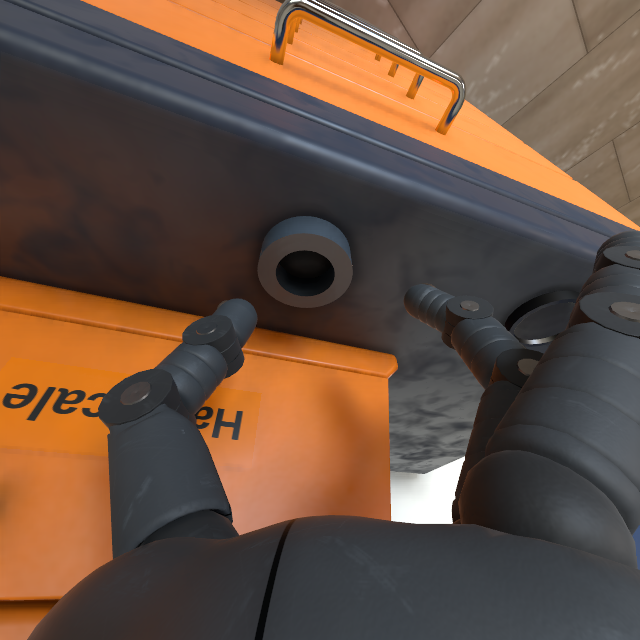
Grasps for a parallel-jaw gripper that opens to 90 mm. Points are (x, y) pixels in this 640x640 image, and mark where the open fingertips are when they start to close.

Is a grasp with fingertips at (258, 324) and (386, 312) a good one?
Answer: No

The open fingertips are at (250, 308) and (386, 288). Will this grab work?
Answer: No

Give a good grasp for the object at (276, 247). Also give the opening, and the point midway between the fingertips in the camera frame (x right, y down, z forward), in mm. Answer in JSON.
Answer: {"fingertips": [[240, 257], [370, 263]], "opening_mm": 69, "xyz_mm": [-7, -32, 154]}

